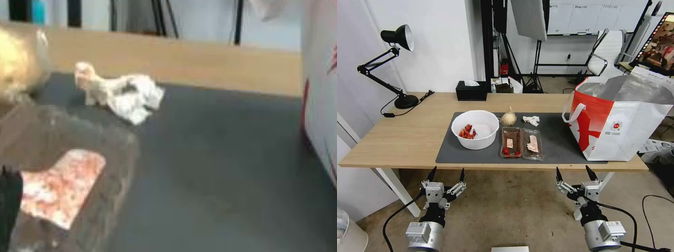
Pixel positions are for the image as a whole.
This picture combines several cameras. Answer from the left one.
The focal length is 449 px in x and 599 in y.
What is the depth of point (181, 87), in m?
0.611
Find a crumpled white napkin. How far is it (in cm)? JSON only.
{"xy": [119, 93], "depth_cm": 52.9}
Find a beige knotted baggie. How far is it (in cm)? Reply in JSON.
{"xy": [0, 63], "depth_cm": 48.6}
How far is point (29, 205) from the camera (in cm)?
31.4
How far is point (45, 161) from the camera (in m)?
0.390
